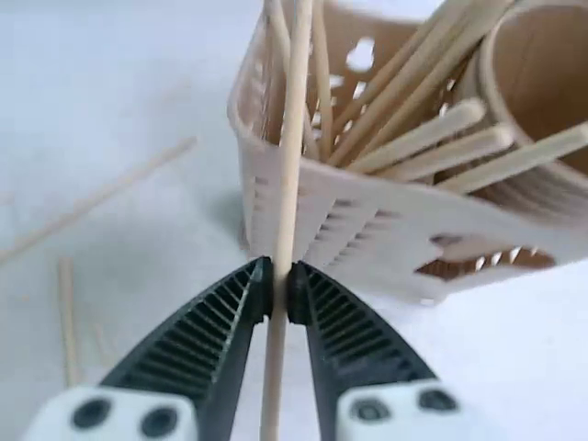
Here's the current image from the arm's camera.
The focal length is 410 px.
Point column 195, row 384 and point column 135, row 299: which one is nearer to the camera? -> point column 195, row 384
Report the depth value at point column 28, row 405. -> 0.225 m
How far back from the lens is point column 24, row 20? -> 0.333 m
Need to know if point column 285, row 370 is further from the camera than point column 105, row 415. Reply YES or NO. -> YES
